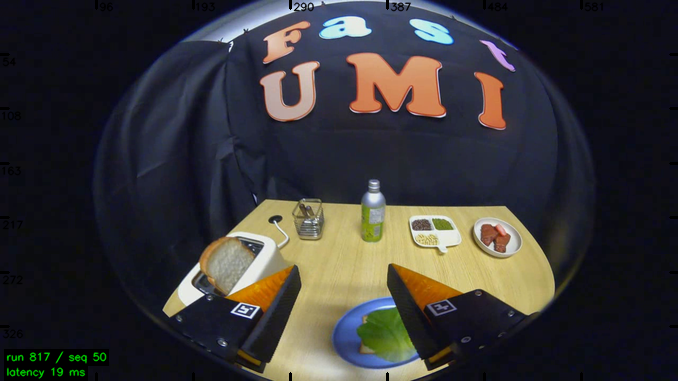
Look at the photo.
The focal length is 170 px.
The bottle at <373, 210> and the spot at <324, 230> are 193 millimetres apart.
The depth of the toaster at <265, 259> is 223 millimetres.
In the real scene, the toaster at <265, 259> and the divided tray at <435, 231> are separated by 472 millimetres, point to point.
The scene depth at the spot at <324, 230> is 538 millimetres.
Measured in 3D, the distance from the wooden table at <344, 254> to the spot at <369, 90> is 643 millimetres.
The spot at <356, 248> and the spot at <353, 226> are 111 millimetres apart.
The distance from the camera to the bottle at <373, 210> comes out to 427 millimetres.
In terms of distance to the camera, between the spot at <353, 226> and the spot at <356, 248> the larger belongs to the spot at <353, 226>.
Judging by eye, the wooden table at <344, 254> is 440 millimetres from the camera.
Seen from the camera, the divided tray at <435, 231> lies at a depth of 473 millimetres.
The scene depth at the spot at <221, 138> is 696 millimetres.
